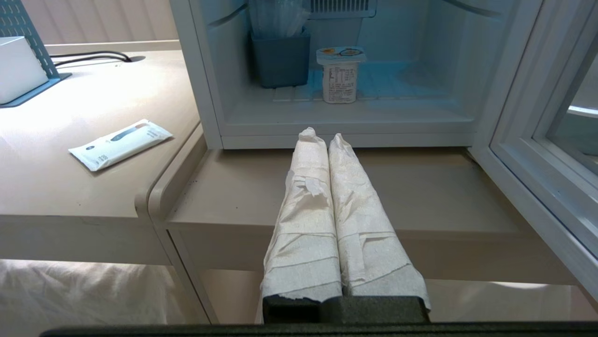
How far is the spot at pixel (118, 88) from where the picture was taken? 682 millimetres
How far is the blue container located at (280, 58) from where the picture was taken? 451 millimetres
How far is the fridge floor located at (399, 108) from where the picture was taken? 409 millimetres
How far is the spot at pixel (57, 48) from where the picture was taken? 928 millimetres
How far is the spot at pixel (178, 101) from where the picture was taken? 601 millimetres
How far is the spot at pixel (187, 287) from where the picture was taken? 456 millimetres
